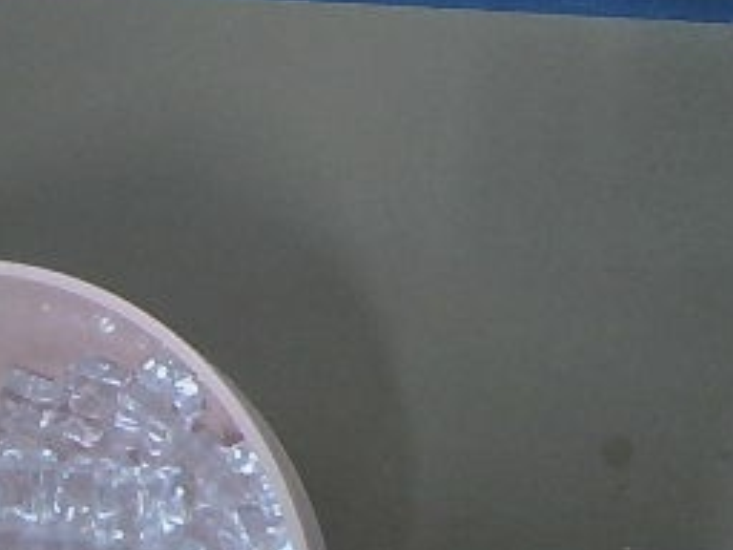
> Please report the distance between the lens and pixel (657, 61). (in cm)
approximately 41.4 centimetres
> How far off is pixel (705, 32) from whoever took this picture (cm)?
approximately 41.1 centimetres
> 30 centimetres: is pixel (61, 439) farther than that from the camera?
yes
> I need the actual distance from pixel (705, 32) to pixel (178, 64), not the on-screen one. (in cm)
approximately 17.7 centimetres
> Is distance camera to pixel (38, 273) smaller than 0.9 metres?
yes
